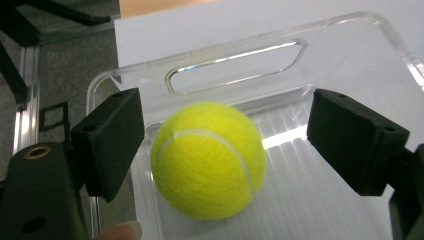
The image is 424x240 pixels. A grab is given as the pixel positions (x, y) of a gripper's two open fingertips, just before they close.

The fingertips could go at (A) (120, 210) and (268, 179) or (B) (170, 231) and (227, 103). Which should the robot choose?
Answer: B

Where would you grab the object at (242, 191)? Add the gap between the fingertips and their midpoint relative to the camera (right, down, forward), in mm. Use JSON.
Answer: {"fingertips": [[138, 177], [278, 150]], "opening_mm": 87, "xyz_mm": [-1, 27, 131]}

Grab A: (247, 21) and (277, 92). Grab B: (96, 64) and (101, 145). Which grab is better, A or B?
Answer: A

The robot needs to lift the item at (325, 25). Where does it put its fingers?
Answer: [[248, 35], [263, 76]]

